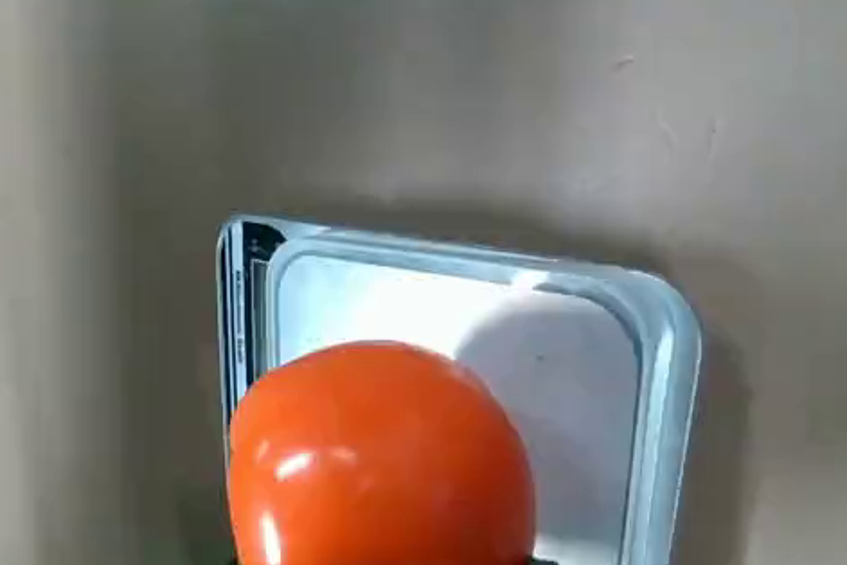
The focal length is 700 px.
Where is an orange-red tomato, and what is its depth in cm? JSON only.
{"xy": [382, 501], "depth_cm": 13.2}
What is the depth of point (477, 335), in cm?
20.7
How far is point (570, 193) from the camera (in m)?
0.215
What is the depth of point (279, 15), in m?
0.270
